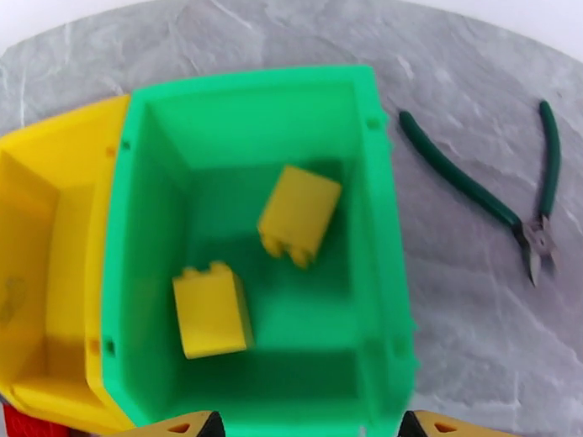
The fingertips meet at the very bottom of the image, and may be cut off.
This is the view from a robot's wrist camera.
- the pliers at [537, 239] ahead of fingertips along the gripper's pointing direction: 0.117 m.
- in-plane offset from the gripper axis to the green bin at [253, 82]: 0.027 m left / 0.086 m up.
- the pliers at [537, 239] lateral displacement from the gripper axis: 0.146 m right.
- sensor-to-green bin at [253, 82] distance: 0.148 m.
